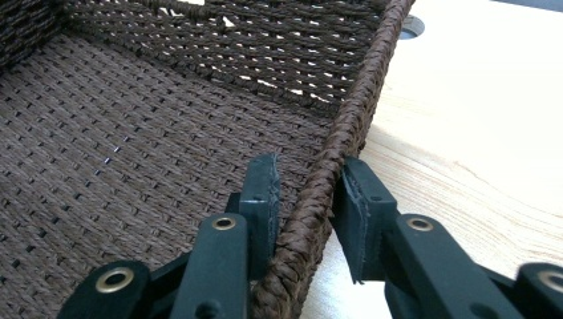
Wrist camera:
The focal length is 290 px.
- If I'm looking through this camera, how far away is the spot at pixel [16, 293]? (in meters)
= 0.175
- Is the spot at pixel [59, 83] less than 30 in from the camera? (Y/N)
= Y
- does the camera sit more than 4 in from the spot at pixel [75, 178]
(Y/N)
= Y
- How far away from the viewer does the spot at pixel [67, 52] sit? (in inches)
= 11.8
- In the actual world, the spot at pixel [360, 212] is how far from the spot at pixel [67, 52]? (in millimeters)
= 353
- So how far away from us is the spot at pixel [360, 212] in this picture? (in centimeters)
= 7.6
